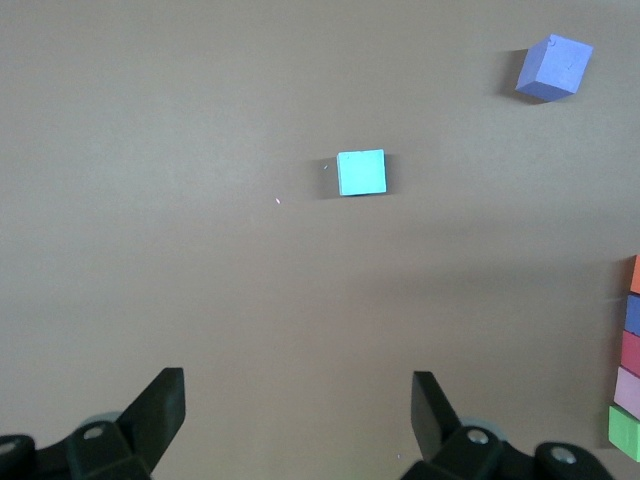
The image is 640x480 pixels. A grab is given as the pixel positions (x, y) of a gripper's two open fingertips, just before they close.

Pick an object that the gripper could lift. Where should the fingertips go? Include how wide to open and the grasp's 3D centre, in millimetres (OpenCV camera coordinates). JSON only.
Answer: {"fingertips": [[543, 37], [553, 103]], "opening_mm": 90, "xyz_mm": [310, -239, 529]}

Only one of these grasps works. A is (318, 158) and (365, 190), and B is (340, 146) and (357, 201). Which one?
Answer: B

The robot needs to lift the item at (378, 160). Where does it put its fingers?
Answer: [[331, 175], [388, 171]]

